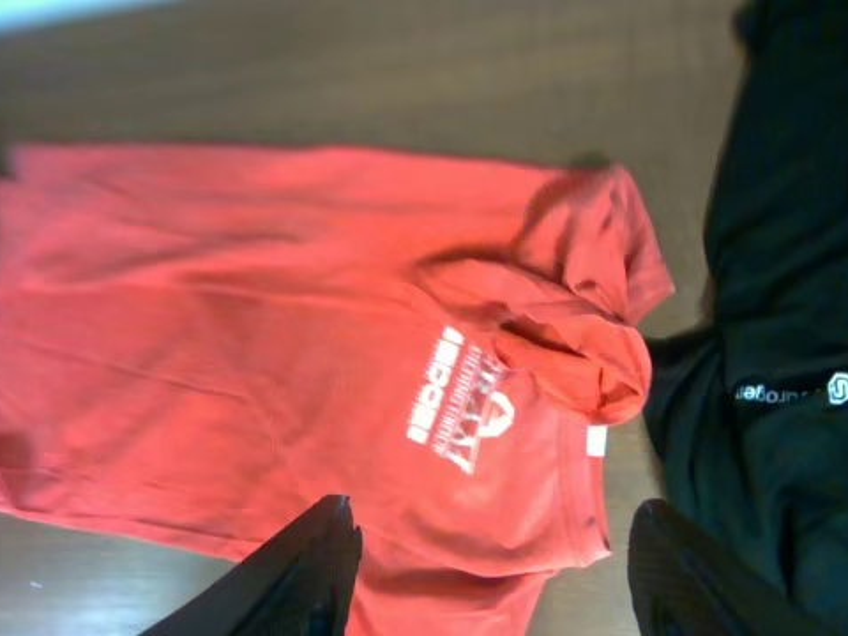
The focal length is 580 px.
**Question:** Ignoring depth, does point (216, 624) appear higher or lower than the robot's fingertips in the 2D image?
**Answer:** lower

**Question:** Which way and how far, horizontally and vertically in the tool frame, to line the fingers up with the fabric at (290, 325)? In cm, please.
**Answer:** left: 18.0; down: 14.7

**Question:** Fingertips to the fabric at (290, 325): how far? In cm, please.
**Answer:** 44.9

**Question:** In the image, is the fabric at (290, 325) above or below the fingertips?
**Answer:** above

